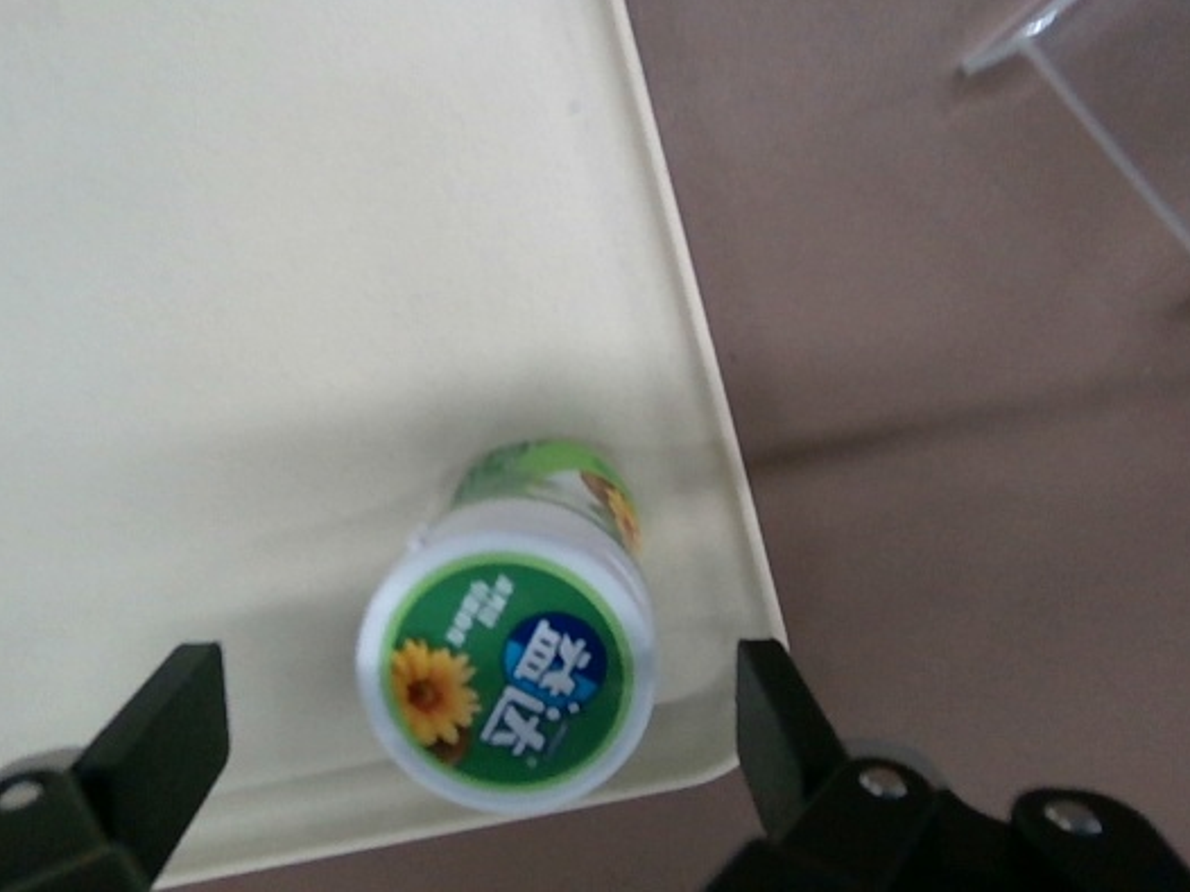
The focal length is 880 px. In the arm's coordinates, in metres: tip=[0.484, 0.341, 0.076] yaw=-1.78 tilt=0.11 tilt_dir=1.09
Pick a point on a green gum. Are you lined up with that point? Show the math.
Green gum: pixel (507, 673)
Where the gripper would land: (494, 636)
Offset right in the image: about 0.001 m
Offset up in the image: about -0.007 m
Image right, in the arm's axes = (cos(yaw), sin(yaw)) = (cos(-1.78), sin(-1.78)) = (-0.208, -0.978)
Image up, in the arm's axes = (-sin(yaw), cos(yaw)) = (0.978, -0.208)
Move = offset right * image right + offset up * image up = 0.001 * (-0.208, -0.978) + (-0.007) * (0.978, -0.208) = (-0.007, 0.000) m
Target = tip + move = (0.484, 0.341) + (-0.007, 0.000) = (0.477, 0.341) m
Length of the move = sqrt((-0.007)^2 + 0.000^2) = 0.007 m
Lined up (within 0.02 m)? 0.007 < 0.02, so yes
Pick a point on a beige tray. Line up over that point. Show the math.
Beige tray: pixel (150, 259)
Where the gripper would land: (494, 636)
Offset right in the image: about -0.106 m
Offset up in the image: about 0.072 m
Image right, in the arm's axes = (cos(yaw), sin(yaw)) = (cos(-1.78), sin(-1.78)) = (-0.208, -0.978)
Image up, in the arm's axes = (-sin(yaw), cos(yaw)) = (0.978, -0.208)
Move = offset right * image right + offset up * image up = -0.106 * (-0.208, -0.978) + 0.072 * (0.978, -0.208) = (0.092, 0.089) m
Target = tip + move = (0.484, 0.341) + (0.092, 0.089) = (0.576, 0.430) m
Length of the move = sqrt(0.092^2 + 0.089^2) = 0.128 m
Lined up before the move (within 0.02 m)? 0.128 >= 0.02, so no
